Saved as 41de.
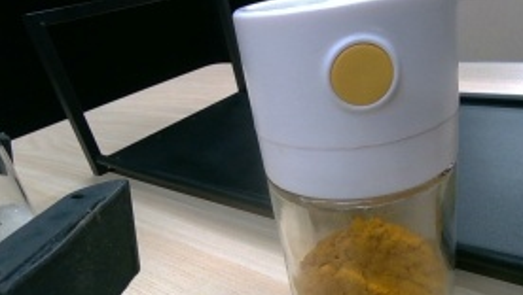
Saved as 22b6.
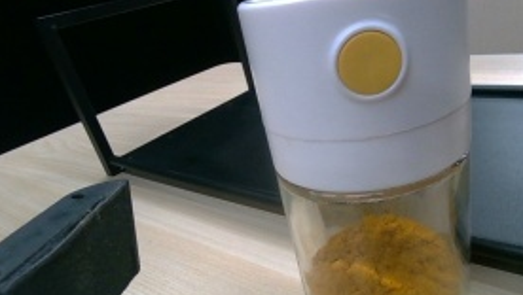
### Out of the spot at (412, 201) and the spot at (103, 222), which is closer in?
The spot at (103, 222)

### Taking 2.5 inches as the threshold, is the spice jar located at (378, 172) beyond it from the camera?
Yes

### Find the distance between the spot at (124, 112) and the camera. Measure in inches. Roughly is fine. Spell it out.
Twenty-three inches

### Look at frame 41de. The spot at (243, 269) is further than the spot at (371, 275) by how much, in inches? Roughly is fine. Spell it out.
Four inches

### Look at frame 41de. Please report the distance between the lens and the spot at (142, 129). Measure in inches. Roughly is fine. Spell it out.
Nineteen inches

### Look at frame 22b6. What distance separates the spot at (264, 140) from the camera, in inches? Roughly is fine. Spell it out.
Fifteen inches

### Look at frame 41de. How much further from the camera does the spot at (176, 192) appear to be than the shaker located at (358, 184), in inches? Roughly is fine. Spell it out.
Nine inches

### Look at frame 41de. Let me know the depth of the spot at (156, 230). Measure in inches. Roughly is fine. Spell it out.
Eleven inches

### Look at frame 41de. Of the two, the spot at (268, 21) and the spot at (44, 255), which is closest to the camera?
The spot at (44, 255)

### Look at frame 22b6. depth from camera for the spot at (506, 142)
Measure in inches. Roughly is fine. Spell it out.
Eleven inches

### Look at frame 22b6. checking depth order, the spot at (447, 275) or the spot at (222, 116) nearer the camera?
The spot at (447, 275)

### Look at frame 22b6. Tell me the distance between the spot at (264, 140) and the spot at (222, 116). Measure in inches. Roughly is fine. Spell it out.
Four inches

